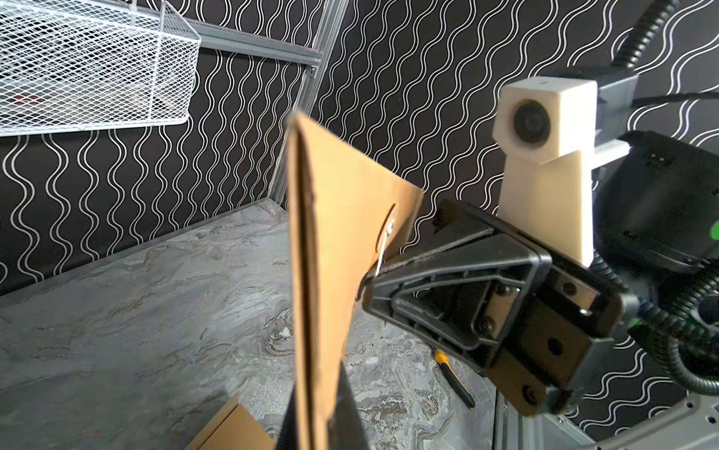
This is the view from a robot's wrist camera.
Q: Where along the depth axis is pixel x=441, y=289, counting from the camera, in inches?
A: About 6.8 inches
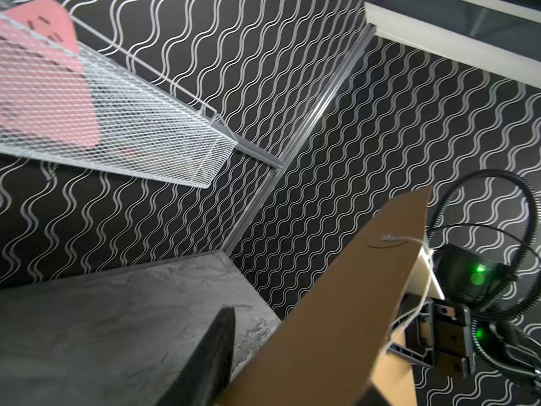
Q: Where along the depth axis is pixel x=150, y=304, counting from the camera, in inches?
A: About 21.3 inches
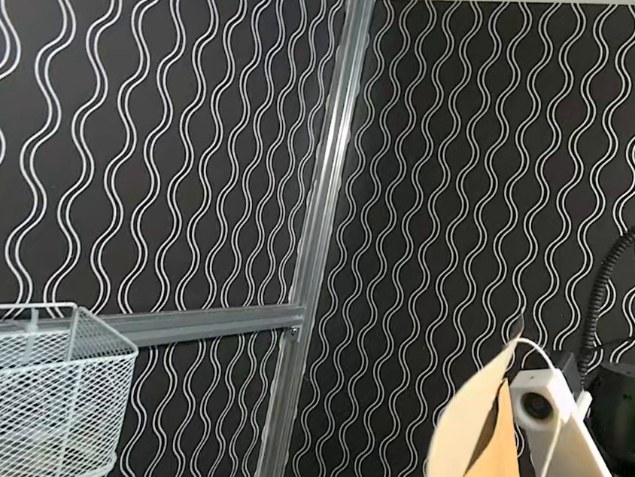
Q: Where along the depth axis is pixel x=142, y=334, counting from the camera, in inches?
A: About 25.5 inches
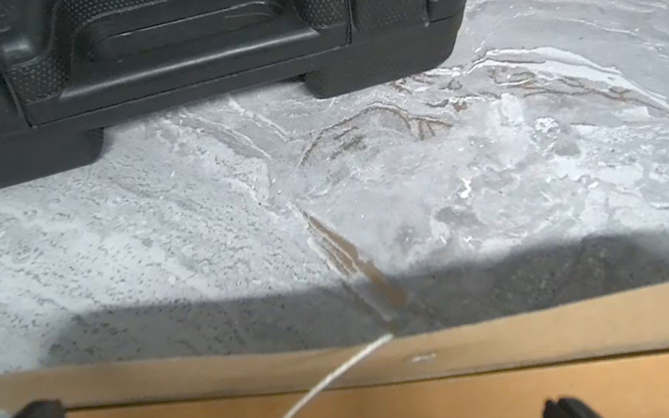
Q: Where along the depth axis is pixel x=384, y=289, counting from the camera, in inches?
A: About 6.8 inches
